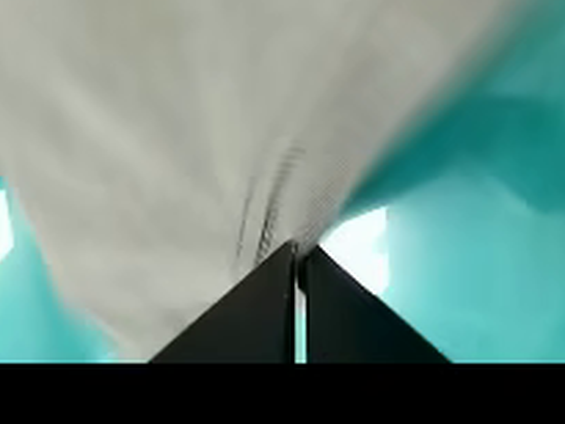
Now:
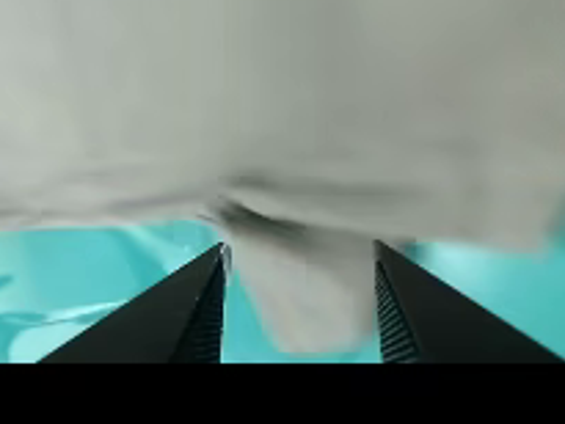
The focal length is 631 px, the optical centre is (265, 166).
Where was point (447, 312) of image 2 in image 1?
on the gripper
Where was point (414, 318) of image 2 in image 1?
on the gripper
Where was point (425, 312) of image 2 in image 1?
on the gripper
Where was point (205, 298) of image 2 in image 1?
on the gripper
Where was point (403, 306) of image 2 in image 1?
on the gripper
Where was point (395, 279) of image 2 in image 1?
on the gripper
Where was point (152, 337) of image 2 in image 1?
on the gripper
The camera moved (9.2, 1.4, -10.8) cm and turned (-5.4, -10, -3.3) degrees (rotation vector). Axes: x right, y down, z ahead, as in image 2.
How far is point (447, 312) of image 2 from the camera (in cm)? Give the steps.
Match in image 1: it moves with the camera, so can't triangulate
Depth by eye ≈ 12.5 cm
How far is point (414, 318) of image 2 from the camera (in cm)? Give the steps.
Match in image 1: it moves with the camera, so can't triangulate
Depth by eye ≈ 13.7 cm
